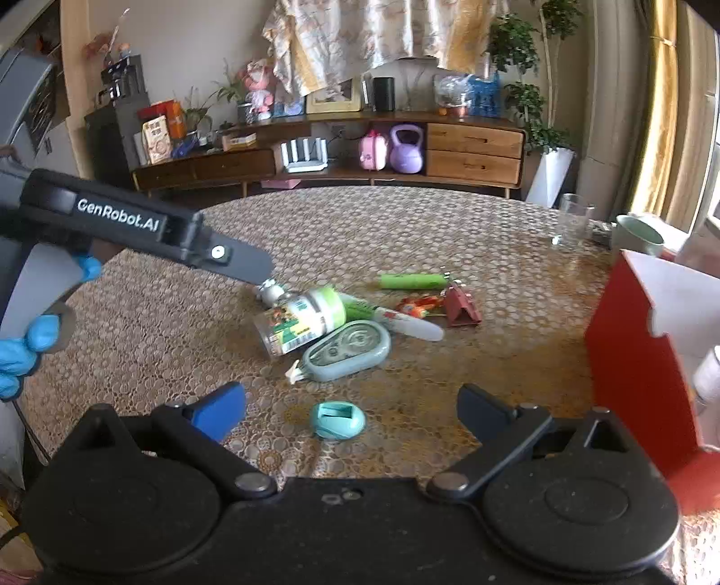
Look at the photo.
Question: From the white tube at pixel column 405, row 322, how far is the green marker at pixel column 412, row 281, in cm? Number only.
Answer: 7.7

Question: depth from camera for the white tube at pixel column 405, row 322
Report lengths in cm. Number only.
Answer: 29.8

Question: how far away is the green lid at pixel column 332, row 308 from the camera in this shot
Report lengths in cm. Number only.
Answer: 29.7

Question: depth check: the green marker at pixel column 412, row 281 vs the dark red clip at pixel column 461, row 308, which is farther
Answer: green marker

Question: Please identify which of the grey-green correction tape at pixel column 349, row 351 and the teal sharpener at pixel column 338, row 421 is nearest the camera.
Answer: teal sharpener

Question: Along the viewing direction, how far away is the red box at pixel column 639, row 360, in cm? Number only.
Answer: 17.4

